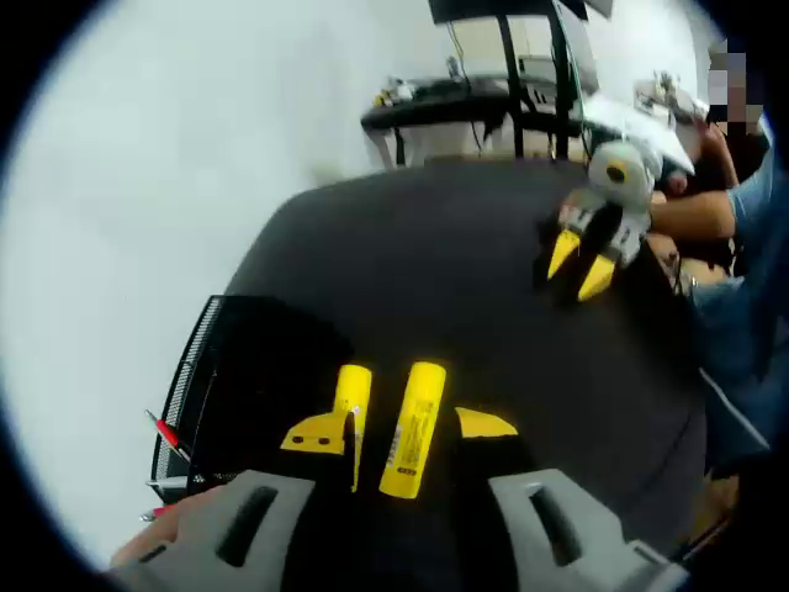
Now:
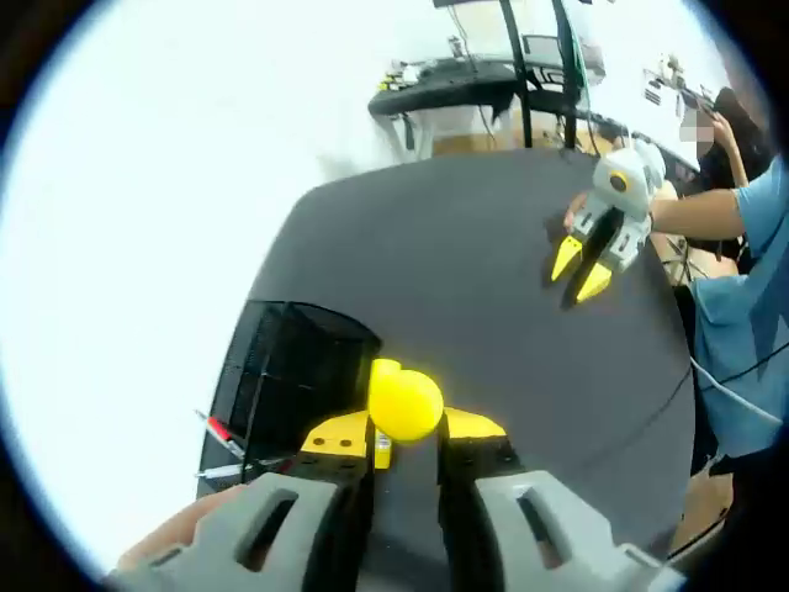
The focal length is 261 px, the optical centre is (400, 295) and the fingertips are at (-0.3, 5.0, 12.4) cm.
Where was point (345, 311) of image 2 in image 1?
[318, 313]
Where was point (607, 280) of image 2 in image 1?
[610, 274]
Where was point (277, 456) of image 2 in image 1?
[229, 468]
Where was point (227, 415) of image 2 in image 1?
[177, 419]
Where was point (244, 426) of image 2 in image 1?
[193, 433]
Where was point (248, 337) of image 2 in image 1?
[205, 337]
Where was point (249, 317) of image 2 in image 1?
[210, 315]
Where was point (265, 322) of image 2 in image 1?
[223, 321]
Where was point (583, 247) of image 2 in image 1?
[581, 242]
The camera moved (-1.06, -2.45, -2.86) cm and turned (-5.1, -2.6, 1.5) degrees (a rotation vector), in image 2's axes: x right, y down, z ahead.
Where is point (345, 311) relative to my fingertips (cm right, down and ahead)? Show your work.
Match in image 1: (318, 313)
Lens distortion: small
Without the rotation = (318, 313) rotated by (5.1, 2.6, -1.5) degrees = (331, 292)
Shift in y = 292 - 311 = -19 px
Pixels from centre = 292 - 295 = -3 px
Depth = (focal length · move down - pixels from centre · move ahead) / shift = (261 · (-2.45) - (-3) · (-2.86)) / (-19) = (-639.45 - 8.58) / (-19) = -648.03 / (-19) = 34.1 cm
Right of the camera = (x - centre x) · depth / focal length = (345 - 400) · 34.1 / 261 = -7.2 cm
Down from the camera = (y - centre y) · depth / focal length = (311 - 295) · 34.1 / 261 = 2.1 cm
From the fingertips = (right, down, depth) - fingertips = (-7.2, 2.1, 34.1) - (-0.3, 5.0, 12.4) = (-6.9, -2.9, 21.7) cm
Is that point where the fingertips would close? no
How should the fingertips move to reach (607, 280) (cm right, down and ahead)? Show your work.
Match in image 1: (610, 274)
Lens distortion: large, but it mostly cancels out here
Without the rotation = (610, 274) rotated by (5.1, 2.6, -1.5) degrees = (632, 243)
Shift in y = 243 - 280 = -37 px
Pixels from centre = 243 - 295 = -52 px
Depth = (focal length · move down - pixels from centre · move ahead) / shift = (261 · (-2.45) - (-52) · (-2.86)) / (-37) = (-639.45 - 148.72) / (-37) = -788.17 / (-37) = 21.3 cm
Right of the camera ≈ 22.0 cm
Down from the camera ≈ -1.6 cm
From the fingertips = (right, down, depth) - fingertips = (22.0, -1.6, 21.3) - (-0.3, 5.0, 12.4) = (22.3, -6.6, 8.9) cm
Is that point where the fingertips would close? no
